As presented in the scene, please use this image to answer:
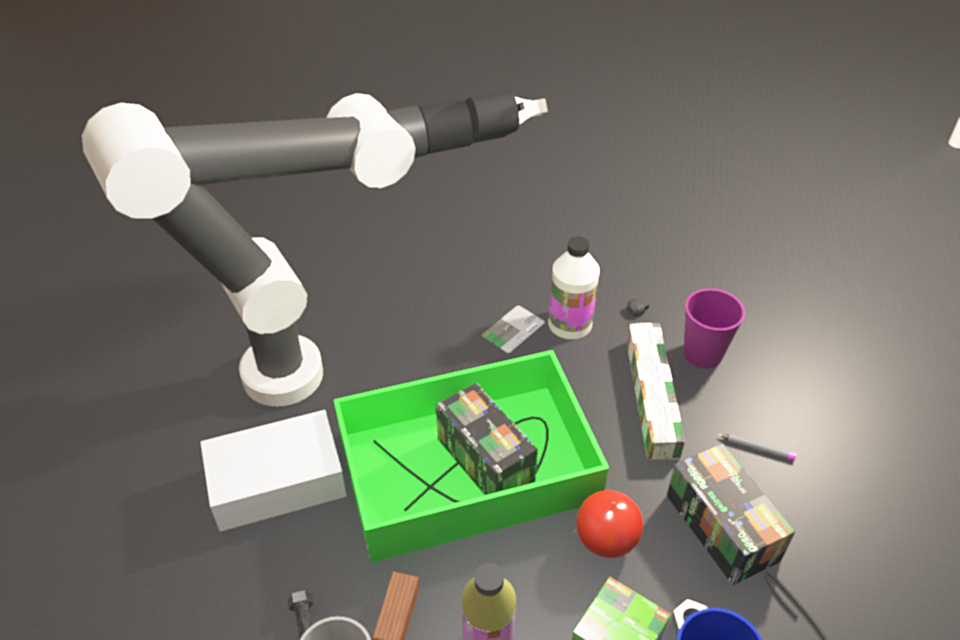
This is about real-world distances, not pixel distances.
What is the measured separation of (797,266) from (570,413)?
0.521 metres

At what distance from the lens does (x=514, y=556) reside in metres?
1.088

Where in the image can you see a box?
(272, 470)

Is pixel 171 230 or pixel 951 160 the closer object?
pixel 171 230

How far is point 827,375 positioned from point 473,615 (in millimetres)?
666

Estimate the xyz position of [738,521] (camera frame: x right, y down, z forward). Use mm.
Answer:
(300, 234, 1041)

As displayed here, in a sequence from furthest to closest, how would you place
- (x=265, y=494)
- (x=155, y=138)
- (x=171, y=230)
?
1. (x=265, y=494)
2. (x=171, y=230)
3. (x=155, y=138)

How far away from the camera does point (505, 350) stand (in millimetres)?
1321

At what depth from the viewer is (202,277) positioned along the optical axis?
1.430 m

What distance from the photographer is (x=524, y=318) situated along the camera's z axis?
1367mm

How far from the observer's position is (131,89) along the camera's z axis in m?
1.817

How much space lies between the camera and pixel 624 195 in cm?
157.8

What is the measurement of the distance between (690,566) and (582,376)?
318 mm

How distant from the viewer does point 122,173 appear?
0.902m

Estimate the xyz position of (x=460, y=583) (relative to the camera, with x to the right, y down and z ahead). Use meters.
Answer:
(-0.023, 0.312, 1.063)

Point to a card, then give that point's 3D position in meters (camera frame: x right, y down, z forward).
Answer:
(513, 329), at (0.050, 0.014, 1.350)

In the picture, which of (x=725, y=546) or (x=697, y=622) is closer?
(x=697, y=622)

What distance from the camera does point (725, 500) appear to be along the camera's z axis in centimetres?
106.1

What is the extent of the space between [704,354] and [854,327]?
26.5 cm
